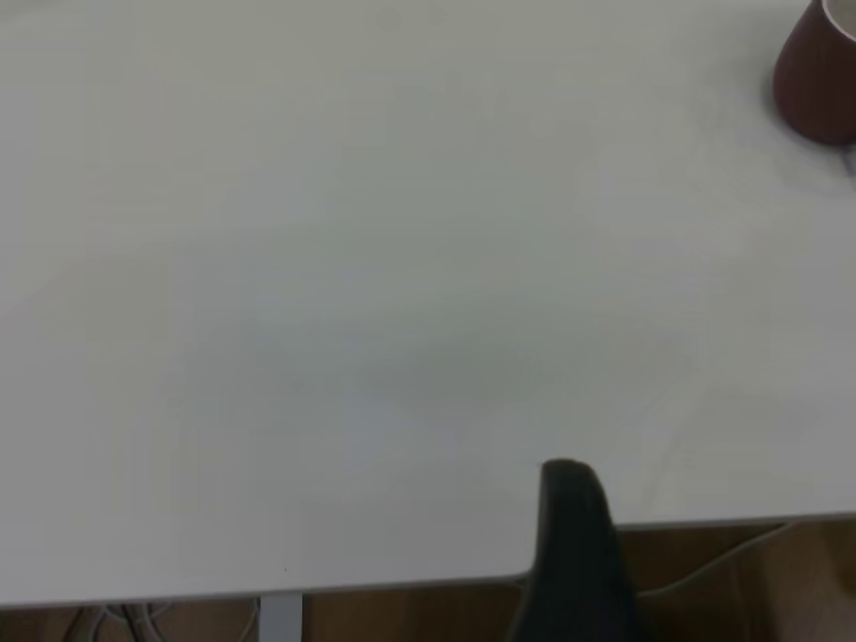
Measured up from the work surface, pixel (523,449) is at 0.0 inches.
